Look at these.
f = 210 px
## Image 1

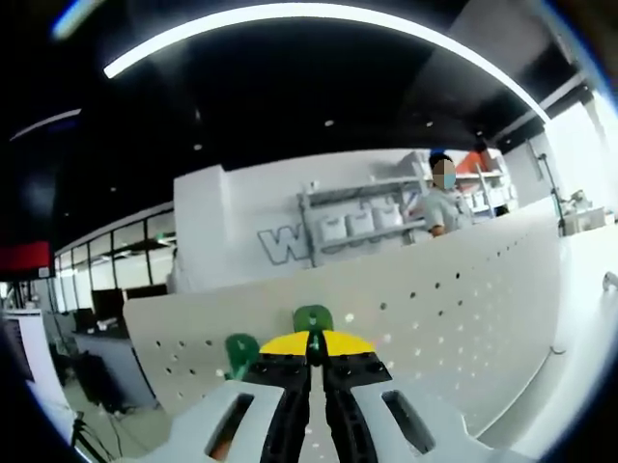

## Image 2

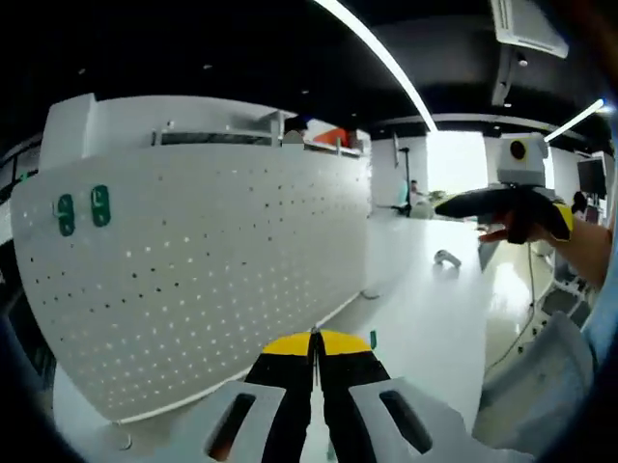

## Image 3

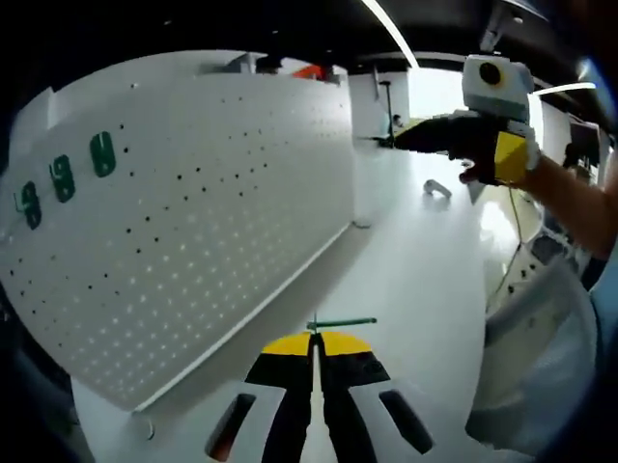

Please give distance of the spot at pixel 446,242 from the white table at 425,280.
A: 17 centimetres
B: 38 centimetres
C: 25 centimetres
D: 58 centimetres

A

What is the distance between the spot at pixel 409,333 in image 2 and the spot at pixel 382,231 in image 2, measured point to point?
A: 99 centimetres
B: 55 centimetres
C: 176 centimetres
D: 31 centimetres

A

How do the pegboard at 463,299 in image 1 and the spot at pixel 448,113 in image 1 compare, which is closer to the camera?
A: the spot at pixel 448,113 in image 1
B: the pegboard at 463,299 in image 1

B

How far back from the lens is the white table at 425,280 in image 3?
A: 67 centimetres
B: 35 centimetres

B

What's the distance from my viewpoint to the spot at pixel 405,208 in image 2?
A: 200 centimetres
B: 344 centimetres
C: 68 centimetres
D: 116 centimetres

A

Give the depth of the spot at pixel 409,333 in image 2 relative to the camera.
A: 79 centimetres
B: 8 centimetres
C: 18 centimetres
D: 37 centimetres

D

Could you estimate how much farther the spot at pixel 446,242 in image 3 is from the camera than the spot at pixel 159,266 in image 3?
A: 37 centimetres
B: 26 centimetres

B

